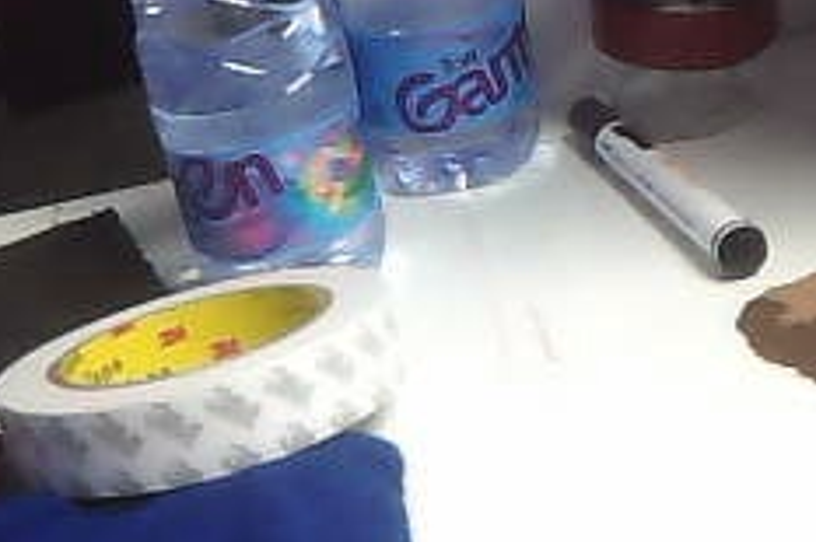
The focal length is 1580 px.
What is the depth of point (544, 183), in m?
0.556
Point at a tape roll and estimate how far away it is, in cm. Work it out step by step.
Location: (201, 382)
Opposite edges: (3, 445), (392, 326)
Apparent span = √((392 − 3)² + (445 − 326)²) = 407 px
Real span ≈ 10.9 cm
Distance = focal length × real span ÷ apparent span = 1580 × 10.9 ÷ 407 = 42.3 cm
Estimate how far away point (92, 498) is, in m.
0.410
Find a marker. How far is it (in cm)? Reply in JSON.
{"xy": [730, 243], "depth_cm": 47.0}
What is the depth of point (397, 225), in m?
0.551
